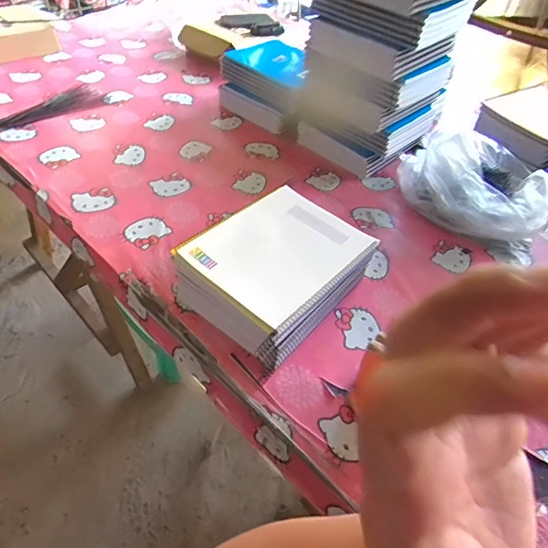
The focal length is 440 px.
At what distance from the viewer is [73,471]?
1298 millimetres

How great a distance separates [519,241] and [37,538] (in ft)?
4.522

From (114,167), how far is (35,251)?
2.898ft

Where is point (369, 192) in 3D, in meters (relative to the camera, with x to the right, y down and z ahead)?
(0.199, -0.170, 0.923)

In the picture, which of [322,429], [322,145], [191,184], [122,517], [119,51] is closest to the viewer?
[322,429]

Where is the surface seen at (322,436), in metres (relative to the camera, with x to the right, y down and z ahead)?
(0.063, 0.209, 0.568)

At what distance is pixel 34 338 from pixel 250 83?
1185 mm

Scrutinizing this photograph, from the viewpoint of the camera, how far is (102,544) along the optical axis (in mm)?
1178

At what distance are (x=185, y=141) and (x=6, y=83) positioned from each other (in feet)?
1.675

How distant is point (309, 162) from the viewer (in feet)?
3.403

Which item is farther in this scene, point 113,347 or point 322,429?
point 113,347

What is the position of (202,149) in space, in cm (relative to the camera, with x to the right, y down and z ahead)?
(-16.4, -28.5, 101.3)

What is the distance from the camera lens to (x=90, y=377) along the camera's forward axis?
60.33 inches

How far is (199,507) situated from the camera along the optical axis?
1.260 meters

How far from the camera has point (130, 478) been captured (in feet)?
4.273

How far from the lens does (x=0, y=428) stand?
1.369 metres

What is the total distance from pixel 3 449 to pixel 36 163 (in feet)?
3.001

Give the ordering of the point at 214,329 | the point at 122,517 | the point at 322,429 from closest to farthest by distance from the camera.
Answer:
1. the point at 322,429
2. the point at 214,329
3. the point at 122,517

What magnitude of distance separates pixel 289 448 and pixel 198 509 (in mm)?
856

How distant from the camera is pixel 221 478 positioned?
1.324 meters

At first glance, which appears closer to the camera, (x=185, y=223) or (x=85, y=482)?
(x=185, y=223)

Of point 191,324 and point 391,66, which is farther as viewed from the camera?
point 391,66

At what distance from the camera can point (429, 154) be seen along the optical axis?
2.960ft
